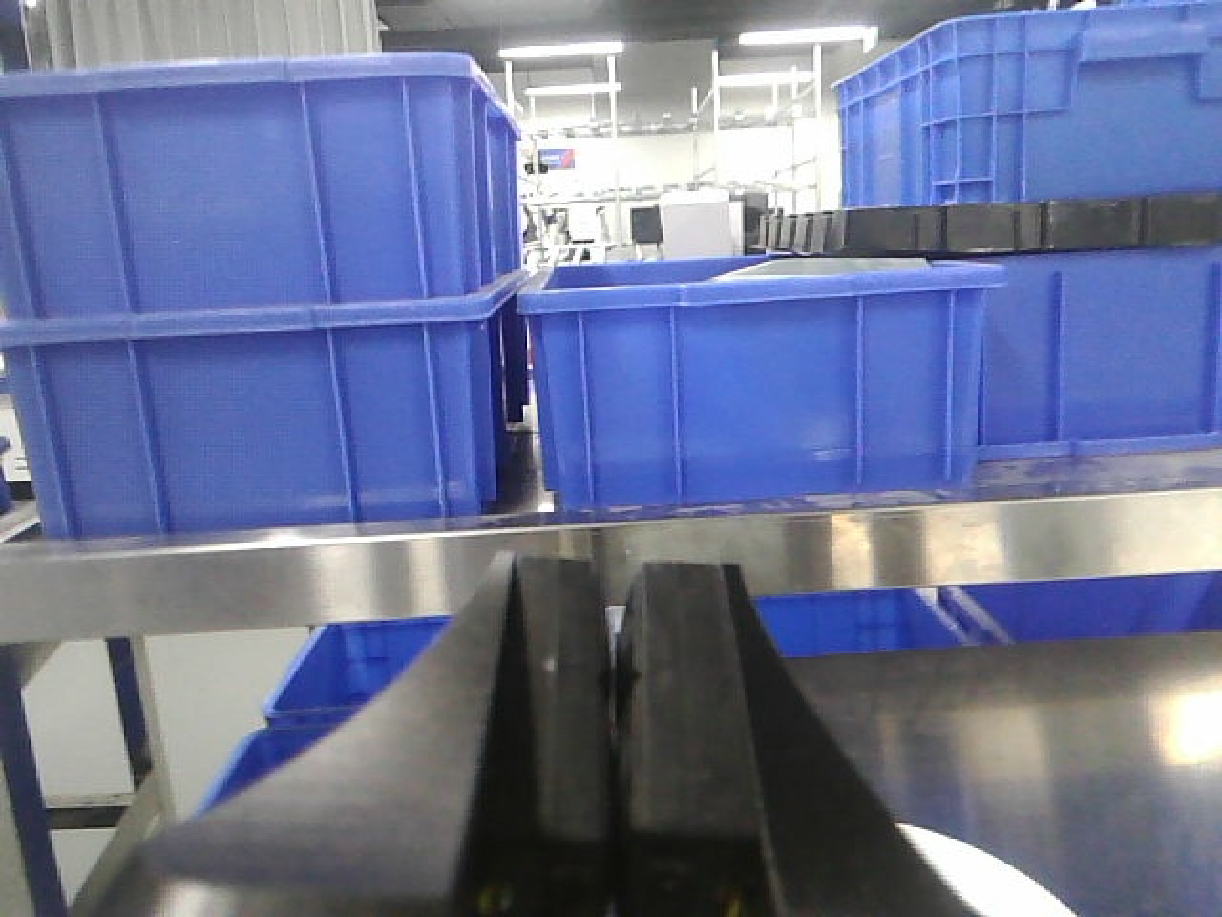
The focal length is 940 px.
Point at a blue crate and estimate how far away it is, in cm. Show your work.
Pixel: (684, 390)
Endpoints: (536, 388), (977, 370)
Size in the image = √((977 - 536)² + (388 - 370)²) = 441 px
True size ≈ 32.1 cm
Depth = focal length · true size / size in the image = 940 · 32.1 / 441 = 68.4 cm
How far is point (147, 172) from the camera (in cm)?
63.1
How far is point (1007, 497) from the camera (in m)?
0.648
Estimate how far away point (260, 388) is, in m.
0.670
